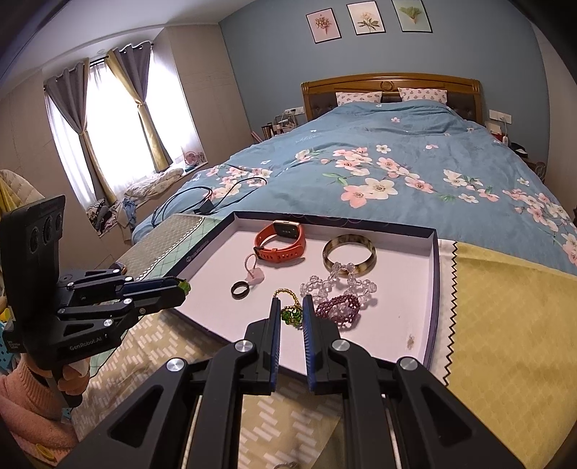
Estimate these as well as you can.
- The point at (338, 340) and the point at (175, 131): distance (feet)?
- Looks like 9.4 feet.
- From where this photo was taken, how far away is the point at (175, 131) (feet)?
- Maybe 7.0 feet.
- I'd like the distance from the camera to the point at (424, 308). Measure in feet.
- About 0.6 feet.
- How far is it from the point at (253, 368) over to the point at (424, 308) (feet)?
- About 0.6 feet.
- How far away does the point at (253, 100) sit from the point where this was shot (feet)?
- Looks like 7.7 feet.
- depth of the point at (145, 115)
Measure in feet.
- Somewhere near 5.7 feet.
